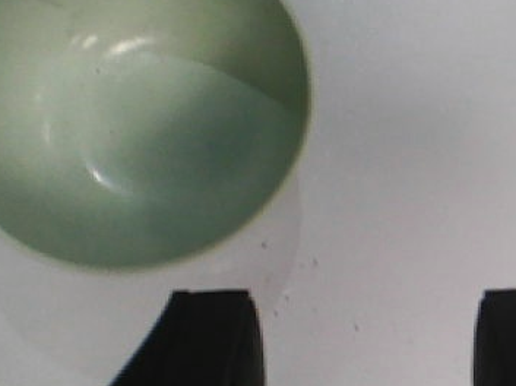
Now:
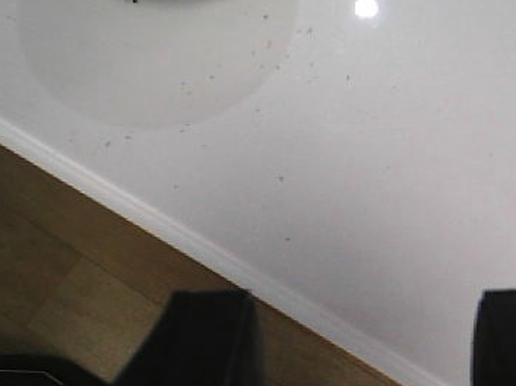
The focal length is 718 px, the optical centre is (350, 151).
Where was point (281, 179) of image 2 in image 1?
out of view
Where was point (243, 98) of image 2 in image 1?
hidden
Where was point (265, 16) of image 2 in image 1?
[264, 244]
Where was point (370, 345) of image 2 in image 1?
out of view
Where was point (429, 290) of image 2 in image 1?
out of view
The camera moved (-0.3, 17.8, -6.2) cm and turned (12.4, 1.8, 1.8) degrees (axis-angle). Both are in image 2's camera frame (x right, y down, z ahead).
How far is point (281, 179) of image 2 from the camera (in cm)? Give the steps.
Same point in image 1: out of view, so can't triangulate
Depth by eye ≈ 33.0 cm
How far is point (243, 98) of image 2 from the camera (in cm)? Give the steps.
Same point in image 1: hidden, so can't triangulate
Depth by eye ≈ 34.4 cm
